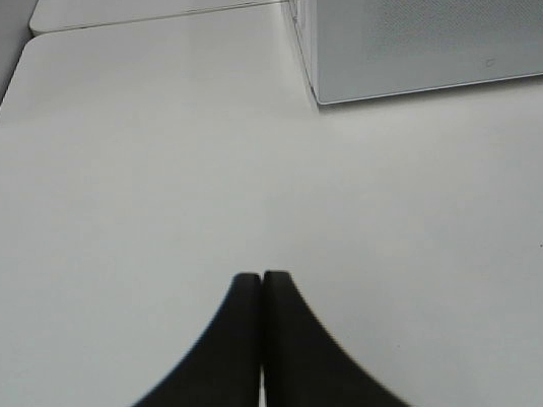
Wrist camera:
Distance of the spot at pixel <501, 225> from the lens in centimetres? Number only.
43.0
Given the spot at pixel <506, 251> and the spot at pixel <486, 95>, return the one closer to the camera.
spot at pixel <506, 251>
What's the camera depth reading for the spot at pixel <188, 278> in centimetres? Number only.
42.2
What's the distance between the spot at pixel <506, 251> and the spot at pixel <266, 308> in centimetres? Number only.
36.9
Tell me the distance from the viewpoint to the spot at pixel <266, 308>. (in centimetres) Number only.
9.9
